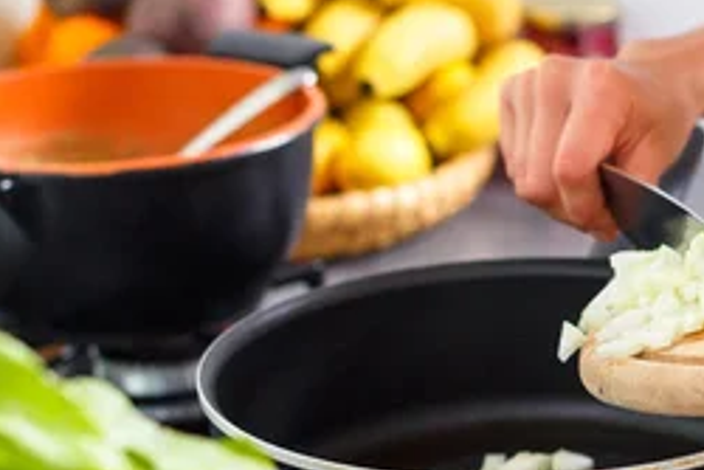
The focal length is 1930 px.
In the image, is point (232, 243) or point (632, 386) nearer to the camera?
point (632, 386)

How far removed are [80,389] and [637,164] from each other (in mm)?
657

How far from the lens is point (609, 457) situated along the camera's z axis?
3.70 feet

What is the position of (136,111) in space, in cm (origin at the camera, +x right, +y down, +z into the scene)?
(-16, -9, 144)

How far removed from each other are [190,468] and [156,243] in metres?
0.67

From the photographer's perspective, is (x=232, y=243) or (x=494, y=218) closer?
(x=232, y=243)

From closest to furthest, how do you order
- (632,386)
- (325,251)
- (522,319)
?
(632,386)
(522,319)
(325,251)

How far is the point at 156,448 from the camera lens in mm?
549

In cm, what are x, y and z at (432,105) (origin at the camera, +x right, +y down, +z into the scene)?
(7, -11, 168)

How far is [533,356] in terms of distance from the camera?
114 centimetres

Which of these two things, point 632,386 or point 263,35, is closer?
point 632,386

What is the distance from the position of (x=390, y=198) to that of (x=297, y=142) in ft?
1.03

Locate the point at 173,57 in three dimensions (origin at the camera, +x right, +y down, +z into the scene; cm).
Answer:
(-13, -13, 148)

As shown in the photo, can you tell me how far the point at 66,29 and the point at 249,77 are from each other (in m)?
0.29

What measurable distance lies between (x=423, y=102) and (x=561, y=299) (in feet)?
1.98

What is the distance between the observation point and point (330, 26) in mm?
1679

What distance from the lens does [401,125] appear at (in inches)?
64.3

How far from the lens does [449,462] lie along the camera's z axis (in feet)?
3.70

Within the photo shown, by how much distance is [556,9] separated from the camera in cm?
181

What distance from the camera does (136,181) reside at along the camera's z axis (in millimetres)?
1186

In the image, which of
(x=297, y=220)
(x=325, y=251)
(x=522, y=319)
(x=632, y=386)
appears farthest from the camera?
(x=325, y=251)

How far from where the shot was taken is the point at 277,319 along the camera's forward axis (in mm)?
1024

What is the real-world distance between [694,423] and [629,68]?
218mm
